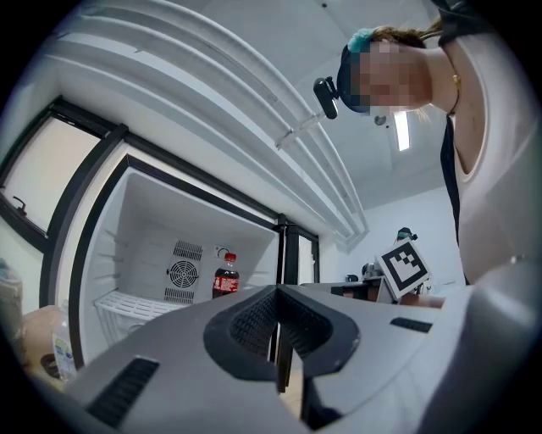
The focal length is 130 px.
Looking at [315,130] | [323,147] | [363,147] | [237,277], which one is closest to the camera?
[237,277]

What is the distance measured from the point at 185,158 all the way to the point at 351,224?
249.2 centimetres

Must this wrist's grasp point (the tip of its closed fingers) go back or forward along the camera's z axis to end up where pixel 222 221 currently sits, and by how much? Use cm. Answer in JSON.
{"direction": "forward", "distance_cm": 18.1}

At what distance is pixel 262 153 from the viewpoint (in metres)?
1.03

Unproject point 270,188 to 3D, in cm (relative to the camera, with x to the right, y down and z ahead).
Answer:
(-1.3, -25.7, 109.1)

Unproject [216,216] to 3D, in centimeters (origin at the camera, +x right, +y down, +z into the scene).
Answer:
(-12.4, -0.4, 27.1)

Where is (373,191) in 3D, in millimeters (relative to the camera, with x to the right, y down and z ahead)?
(2322, -604, 2468)

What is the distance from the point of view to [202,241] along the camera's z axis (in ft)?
1.29

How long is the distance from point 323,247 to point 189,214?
1984mm

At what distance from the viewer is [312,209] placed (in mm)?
1552

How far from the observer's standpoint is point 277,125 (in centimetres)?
76.6

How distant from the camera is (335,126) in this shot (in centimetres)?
168.4

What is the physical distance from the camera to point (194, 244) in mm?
371

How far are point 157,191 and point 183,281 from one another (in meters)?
0.27

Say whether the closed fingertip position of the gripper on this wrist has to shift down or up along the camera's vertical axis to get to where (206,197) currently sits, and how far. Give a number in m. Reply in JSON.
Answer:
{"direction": "up", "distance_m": 0.096}

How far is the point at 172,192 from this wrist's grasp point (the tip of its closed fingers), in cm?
23.4

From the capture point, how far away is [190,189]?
21.9cm

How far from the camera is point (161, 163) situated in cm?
73.3

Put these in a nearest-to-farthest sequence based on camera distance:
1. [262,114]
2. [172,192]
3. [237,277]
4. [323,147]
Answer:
[172,192]
[237,277]
[262,114]
[323,147]

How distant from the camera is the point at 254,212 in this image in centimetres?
127.9

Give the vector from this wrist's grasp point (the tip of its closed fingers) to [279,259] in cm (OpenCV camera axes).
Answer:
(1.0, 5.8, 22.2)

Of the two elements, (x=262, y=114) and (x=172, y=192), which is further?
(x=262, y=114)

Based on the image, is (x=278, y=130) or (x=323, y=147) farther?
(x=323, y=147)

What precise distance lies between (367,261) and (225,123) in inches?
117.63

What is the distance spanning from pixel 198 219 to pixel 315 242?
192.5cm

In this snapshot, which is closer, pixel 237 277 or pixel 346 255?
pixel 237 277

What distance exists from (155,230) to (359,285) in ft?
1.59
